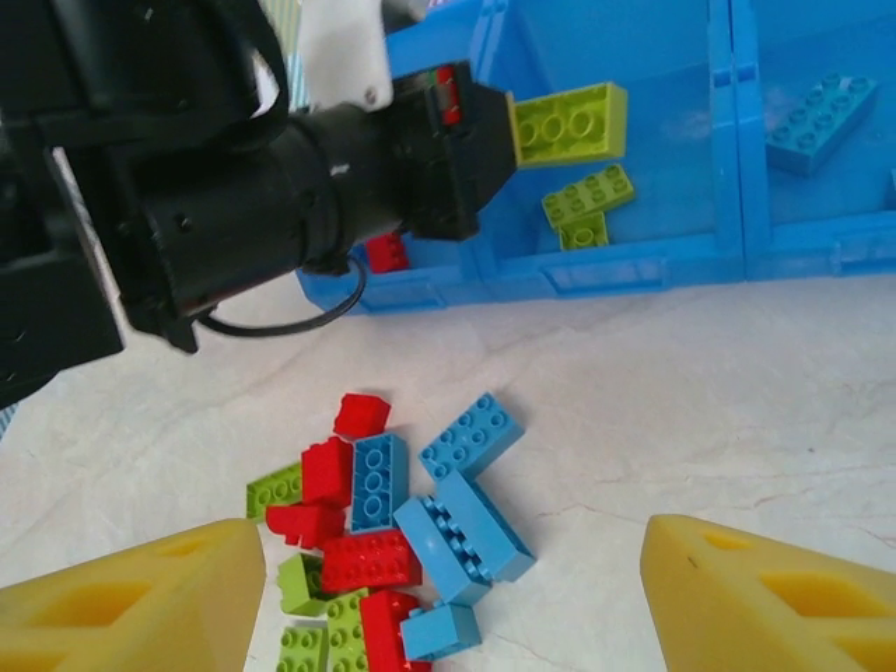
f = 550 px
What's the minimum gripper opening that fits around the lime green brick at 574,126?
(A) 1.5cm (B) 2.2cm (C) 1.0cm (D) 3.3cm

D

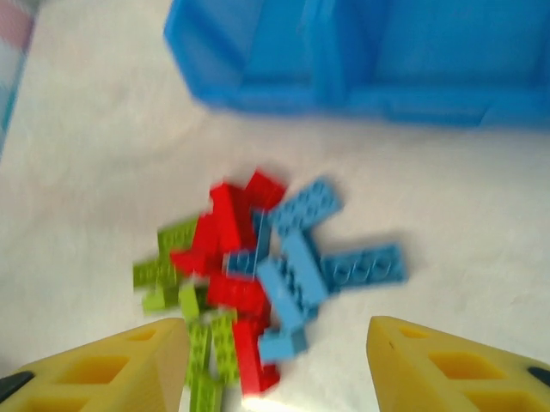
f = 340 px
What's the minimum gripper opening that fits around the red block at 264,192?
(A) 6.9cm (B) 3.5cm

B

